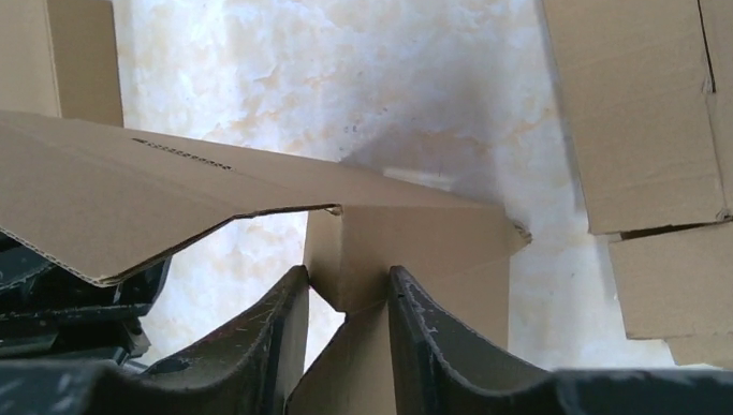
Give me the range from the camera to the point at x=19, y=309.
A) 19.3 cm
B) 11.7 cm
A
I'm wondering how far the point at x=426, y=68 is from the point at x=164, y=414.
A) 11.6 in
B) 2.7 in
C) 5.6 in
A
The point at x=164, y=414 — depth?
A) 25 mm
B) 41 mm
B
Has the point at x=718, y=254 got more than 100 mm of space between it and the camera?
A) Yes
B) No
A
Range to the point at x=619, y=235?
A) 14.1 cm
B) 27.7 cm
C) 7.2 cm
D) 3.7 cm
B
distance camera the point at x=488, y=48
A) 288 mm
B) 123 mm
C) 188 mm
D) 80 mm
A
